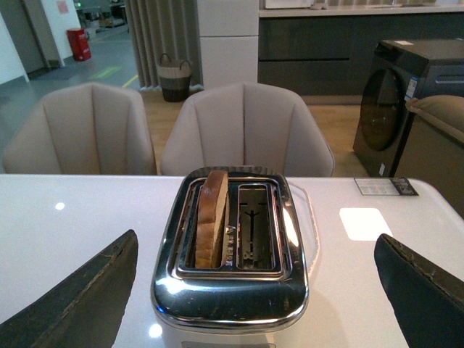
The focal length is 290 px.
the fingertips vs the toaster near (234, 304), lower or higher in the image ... Higher.
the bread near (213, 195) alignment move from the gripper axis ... Left by 0.028 metres / down by 0.103 metres.
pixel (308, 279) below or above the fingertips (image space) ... Below.
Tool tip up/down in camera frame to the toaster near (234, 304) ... Down.
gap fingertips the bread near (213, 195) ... 0.213 metres.
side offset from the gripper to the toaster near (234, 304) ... Left by 0.006 metres.
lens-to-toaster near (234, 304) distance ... 0.252 metres.
